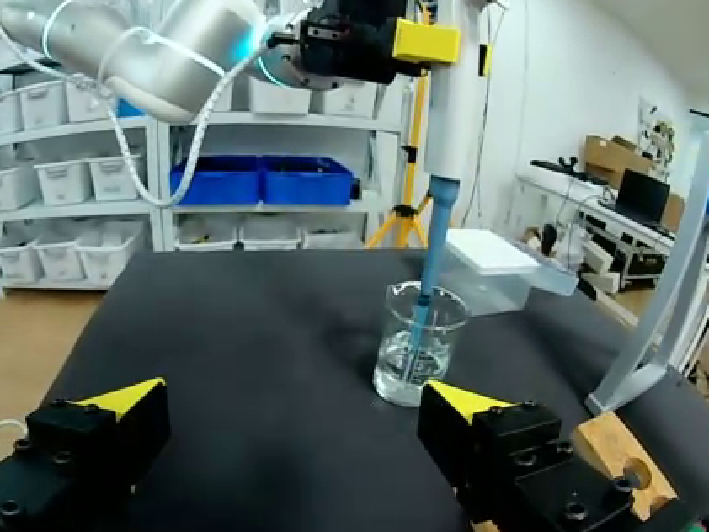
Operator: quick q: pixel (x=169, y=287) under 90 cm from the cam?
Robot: Yes
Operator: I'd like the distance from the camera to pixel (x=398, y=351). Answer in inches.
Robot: 9.9 in
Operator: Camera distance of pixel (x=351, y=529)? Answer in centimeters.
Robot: 16.6 cm
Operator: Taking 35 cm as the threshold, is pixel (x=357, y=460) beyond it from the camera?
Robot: No
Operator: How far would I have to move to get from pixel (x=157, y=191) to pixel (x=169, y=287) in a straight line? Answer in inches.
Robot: 51.5 in
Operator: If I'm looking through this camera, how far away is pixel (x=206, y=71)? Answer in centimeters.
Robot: 30.8 cm
